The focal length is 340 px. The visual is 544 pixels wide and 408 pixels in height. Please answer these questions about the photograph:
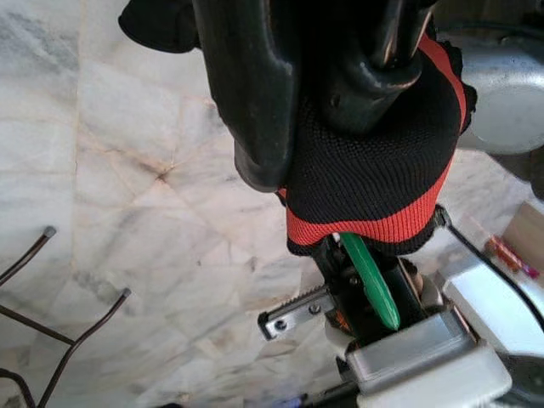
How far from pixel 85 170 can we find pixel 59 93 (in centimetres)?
20.9

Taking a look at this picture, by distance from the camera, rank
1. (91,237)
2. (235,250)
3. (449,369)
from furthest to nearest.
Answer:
(235,250) → (91,237) → (449,369)

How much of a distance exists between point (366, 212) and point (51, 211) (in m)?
1.050

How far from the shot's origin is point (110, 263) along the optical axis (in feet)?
3.702

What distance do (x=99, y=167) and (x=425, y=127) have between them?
37.70 inches

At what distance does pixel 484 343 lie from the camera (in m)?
0.115

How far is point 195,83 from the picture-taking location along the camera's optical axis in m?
0.823

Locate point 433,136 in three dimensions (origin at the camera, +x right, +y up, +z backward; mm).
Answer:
(31, 14, -64)

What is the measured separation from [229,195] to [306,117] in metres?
1.058

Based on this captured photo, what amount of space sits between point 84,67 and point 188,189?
0.425m

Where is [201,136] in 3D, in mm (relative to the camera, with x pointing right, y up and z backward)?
(-190, 202, -931)

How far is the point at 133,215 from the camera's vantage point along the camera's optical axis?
40.56 inches

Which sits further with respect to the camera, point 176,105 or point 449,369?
point 176,105

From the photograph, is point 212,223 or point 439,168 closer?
point 439,168

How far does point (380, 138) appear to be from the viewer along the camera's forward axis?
0.064 m

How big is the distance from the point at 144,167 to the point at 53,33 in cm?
36.7

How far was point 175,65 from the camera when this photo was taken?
0.777 m

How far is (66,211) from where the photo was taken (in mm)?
936

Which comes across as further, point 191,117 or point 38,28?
point 191,117

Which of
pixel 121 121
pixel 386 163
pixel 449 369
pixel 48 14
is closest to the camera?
pixel 386 163

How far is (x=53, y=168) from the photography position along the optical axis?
2.776 ft

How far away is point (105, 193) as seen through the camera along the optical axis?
945 millimetres

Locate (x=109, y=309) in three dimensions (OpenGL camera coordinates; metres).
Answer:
(-0.620, -0.381, -1.293)
